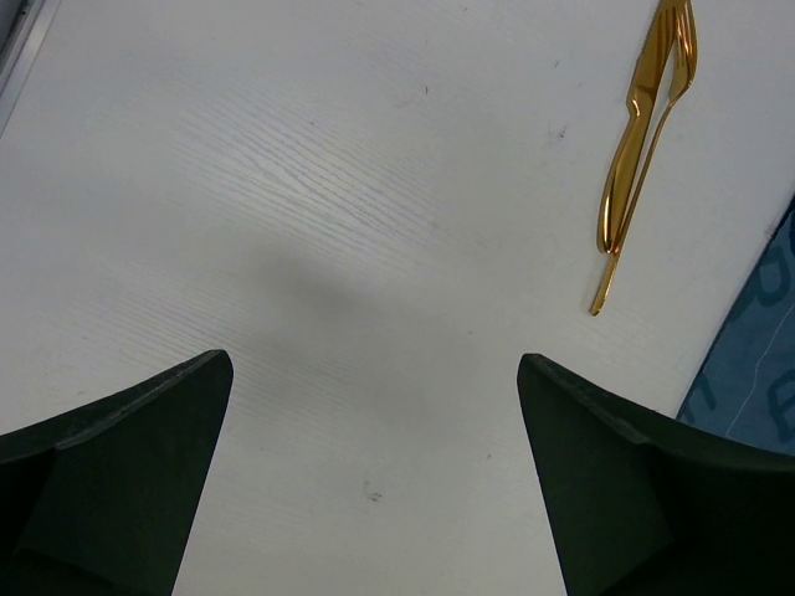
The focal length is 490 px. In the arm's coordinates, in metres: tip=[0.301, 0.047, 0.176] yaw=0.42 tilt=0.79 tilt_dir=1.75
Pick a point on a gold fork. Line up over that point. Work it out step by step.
Gold fork: at (675, 24)
Going straight down, the gripper lands at: (324, 302)
Offset right in the image ≈ 0.231 m
Offset up in the image ≈ 0.185 m
Image right, in the arm's axes = (cos(yaw), sin(yaw)) = (cos(0.42), sin(0.42)) = (0.913, 0.408)
Image up, in the arm's axes = (-sin(yaw), cos(yaw)) = (-0.408, 0.913)
Move = offset right × image right + offset up × image up = 0.231 × (0.913, 0.408) + 0.185 × (-0.408, 0.913) = (0.135, 0.263) m
Target = tip + move = (0.301, 0.047) + (0.135, 0.263) = (0.436, 0.310) m
Distance to move = √(0.135² + 0.263²) = 0.296 m
Already lined up (within 0.02 m)? 0.296 ≥ 0.02, so no
